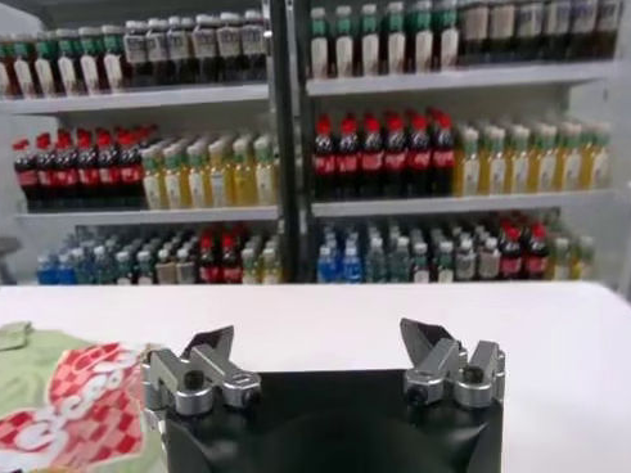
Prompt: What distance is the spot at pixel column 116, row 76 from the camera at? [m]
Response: That's 1.284 m.

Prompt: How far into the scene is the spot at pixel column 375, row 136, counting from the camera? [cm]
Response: 128.1 cm.

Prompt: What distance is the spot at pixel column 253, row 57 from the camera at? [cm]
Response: Roughly 126.0 cm.

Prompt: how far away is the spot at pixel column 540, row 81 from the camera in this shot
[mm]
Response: 1199 mm, roughly.

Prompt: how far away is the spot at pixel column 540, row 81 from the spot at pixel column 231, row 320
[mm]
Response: About 1132 mm, straight-line.

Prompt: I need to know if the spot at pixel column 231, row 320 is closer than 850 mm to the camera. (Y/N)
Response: Y

